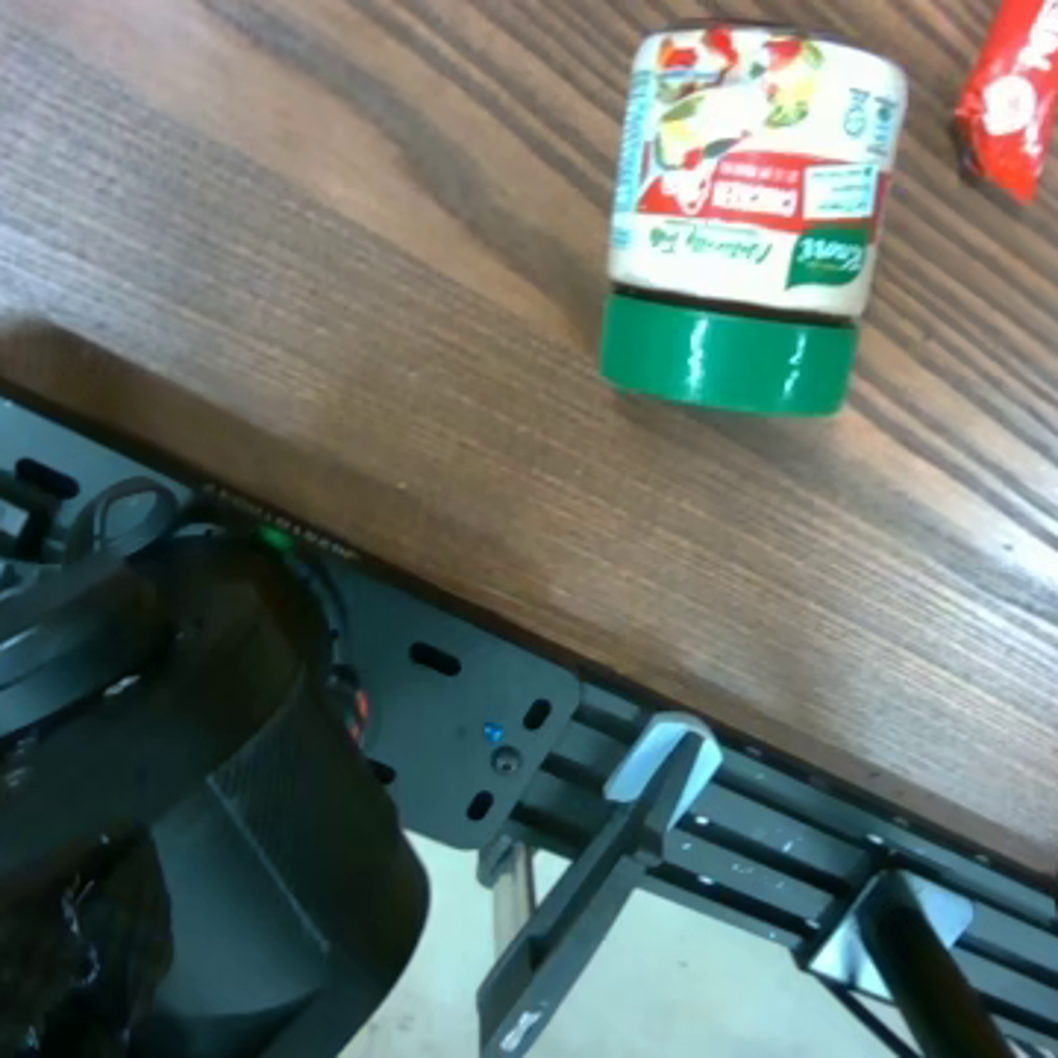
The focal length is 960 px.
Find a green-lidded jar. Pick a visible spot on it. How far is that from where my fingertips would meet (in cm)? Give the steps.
Where the fingertips would meet: pixel (617, 869), depth ≈ 9.5 cm
Green-lidded jar: pixel (765, 107), depth ≈ 20.7 cm
Ahead = object depth − fingertip depth = 20.7 − 9.5 = 11.2 cm
Right of the fingertips ≈ 3.1 cm
Down from the fingertips ≈ -12.6 cm
Straight-line distance = √(ahead² + right² + down²) = √(11.2² + 3.1² + (-12.6)²) = 17.1 cm
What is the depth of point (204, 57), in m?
0.24
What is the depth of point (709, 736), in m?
0.30
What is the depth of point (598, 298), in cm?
27.8
